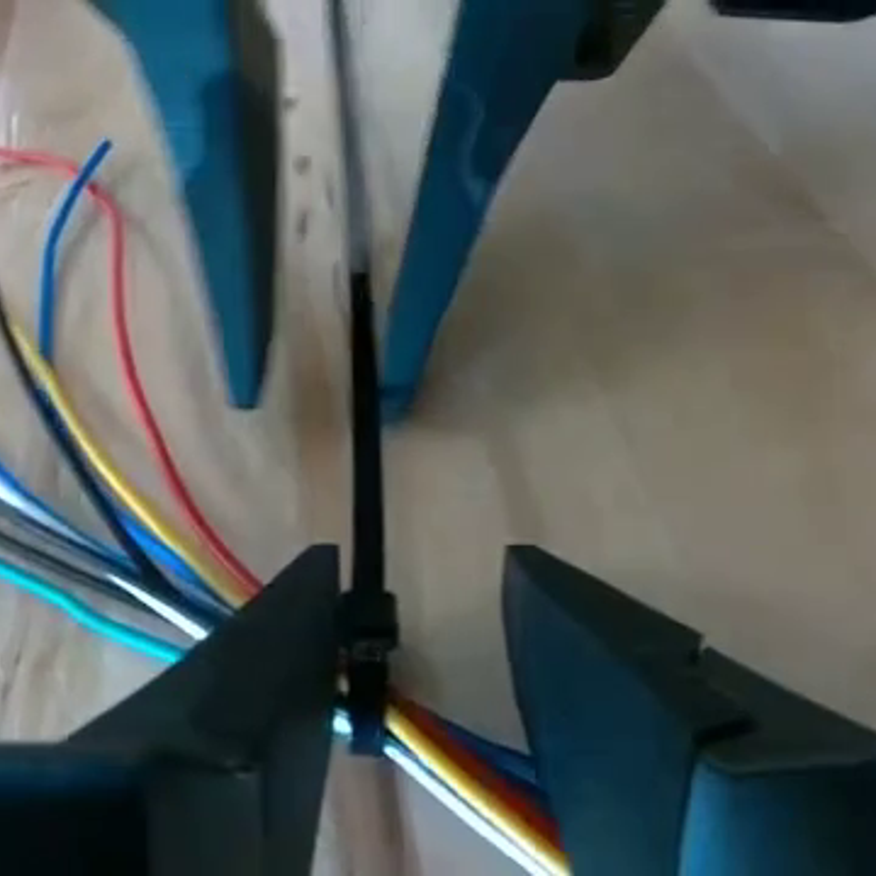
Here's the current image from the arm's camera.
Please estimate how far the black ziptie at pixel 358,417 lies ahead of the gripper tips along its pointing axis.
1.3in

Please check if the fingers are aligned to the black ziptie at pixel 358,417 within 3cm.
Yes

